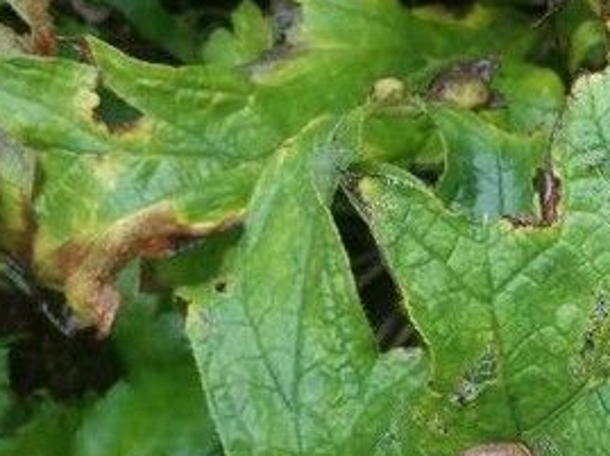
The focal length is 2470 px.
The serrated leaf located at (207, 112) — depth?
83.4 cm.
